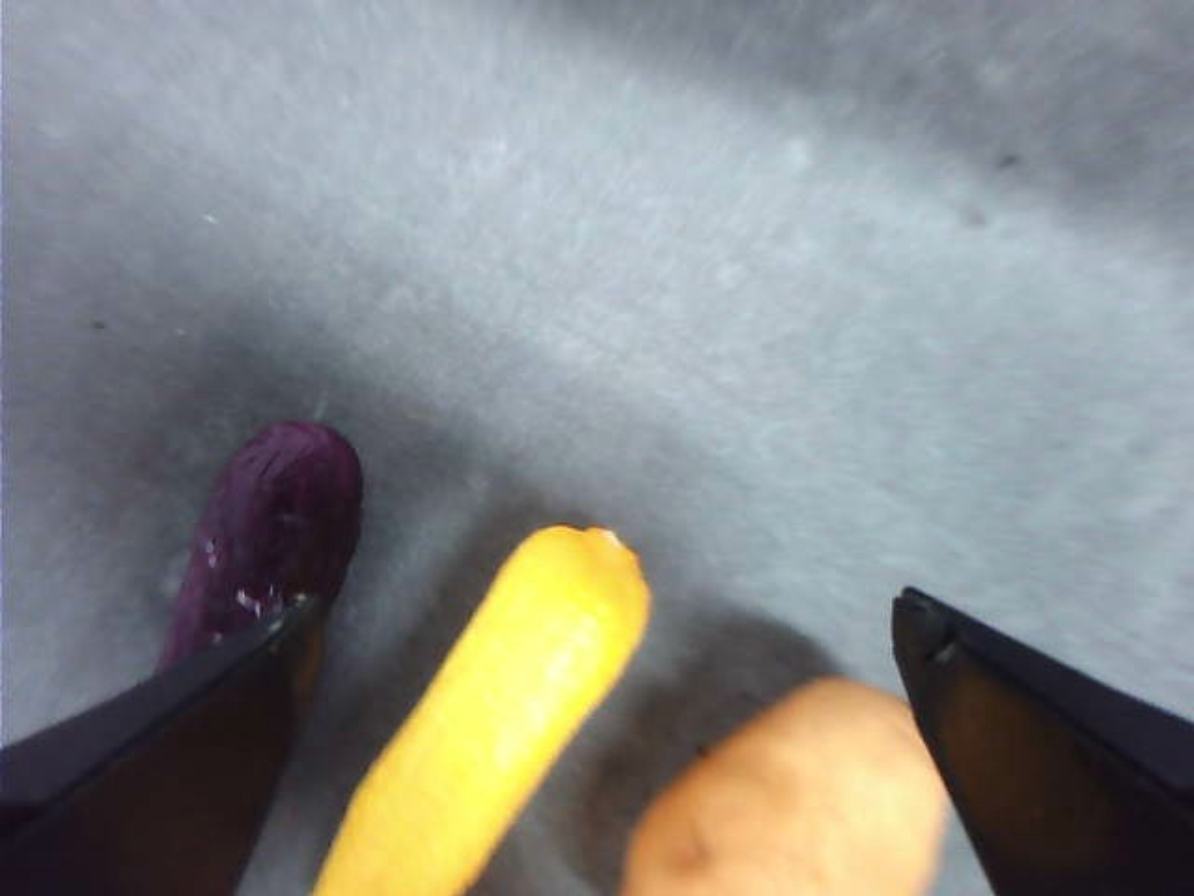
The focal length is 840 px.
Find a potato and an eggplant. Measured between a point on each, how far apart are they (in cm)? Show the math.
Potato: at (791, 792), depth ~ 5.7 cm
Eggplant: at (273, 532), depth ~ 23.9 cm
Difference across the image ~ 10.7 cm
Depth difference = 23.9 - 5.7 = 18.2 cm
Straight-line distance = sqrt(difference across the image**2 + depth difference**2) = sqrt(10.7**2 + 18.2**2) = 21.1 cm
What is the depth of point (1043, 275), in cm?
27.8
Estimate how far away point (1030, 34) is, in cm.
29.5
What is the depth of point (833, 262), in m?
0.283
